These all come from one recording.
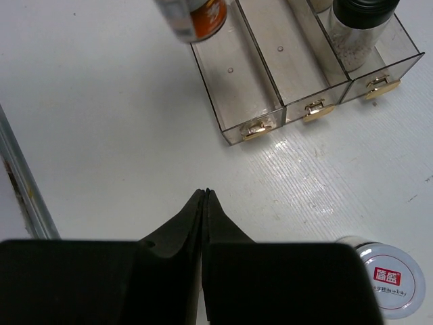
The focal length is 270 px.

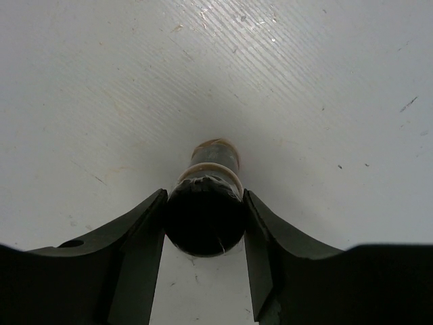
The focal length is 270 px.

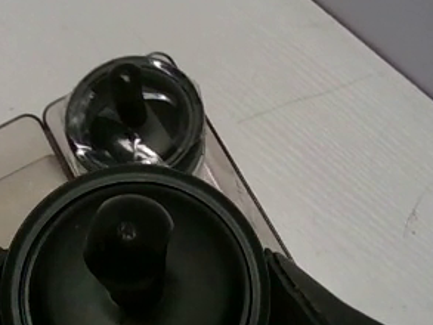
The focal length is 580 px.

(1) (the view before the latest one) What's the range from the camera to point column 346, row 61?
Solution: 19.6 centimeters
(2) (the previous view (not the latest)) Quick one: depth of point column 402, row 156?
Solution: 21.6 centimeters
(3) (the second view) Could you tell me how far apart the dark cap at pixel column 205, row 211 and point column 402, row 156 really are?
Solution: 18.5 centimeters
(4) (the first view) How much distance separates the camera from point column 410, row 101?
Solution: 33.8 centimeters
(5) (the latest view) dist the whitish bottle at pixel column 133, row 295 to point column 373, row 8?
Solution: 29.9 centimeters
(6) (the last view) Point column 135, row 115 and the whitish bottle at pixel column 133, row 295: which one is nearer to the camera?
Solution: the whitish bottle at pixel column 133, row 295
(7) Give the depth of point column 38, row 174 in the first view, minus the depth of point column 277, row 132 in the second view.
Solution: 22.2 centimeters
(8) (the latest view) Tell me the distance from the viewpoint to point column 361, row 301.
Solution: 34.1 centimeters
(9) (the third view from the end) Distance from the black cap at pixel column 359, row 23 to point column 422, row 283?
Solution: 25.5 centimeters
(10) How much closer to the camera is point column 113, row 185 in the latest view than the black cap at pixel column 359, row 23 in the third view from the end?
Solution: 13.8 centimeters
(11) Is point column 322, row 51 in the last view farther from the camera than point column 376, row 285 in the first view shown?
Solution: yes
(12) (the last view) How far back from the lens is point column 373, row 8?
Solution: 36.6 centimeters
